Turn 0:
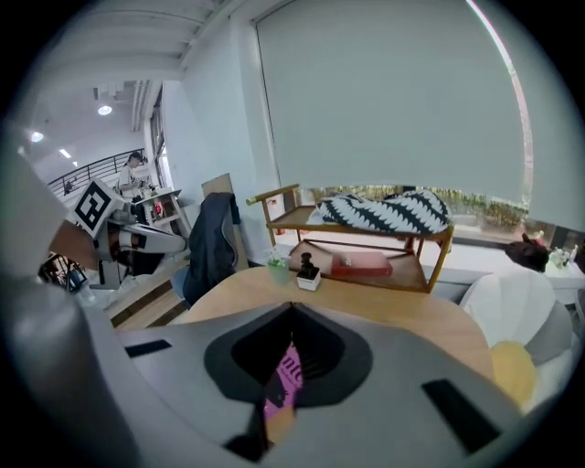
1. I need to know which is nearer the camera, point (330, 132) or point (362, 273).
point (362, 273)
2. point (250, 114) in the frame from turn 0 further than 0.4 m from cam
Yes
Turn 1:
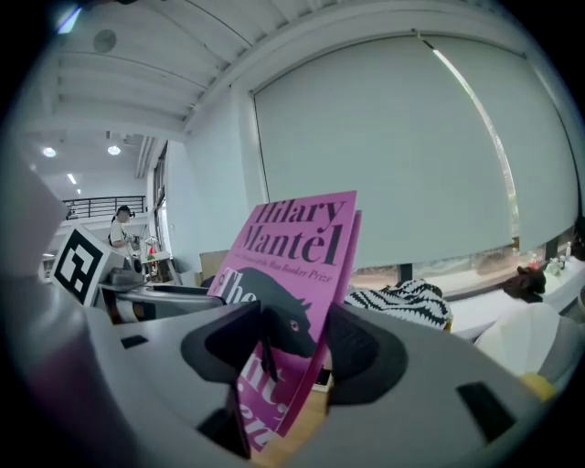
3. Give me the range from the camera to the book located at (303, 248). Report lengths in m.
0.111
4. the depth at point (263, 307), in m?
0.103
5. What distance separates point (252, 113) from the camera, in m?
1.017
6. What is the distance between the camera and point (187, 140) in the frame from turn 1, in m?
1.390
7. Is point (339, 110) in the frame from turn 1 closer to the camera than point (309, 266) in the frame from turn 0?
No
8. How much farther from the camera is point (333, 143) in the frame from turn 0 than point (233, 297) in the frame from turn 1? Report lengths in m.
0.604
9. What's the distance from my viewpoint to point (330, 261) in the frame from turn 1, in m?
0.099
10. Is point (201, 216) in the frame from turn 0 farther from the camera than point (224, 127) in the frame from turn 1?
No
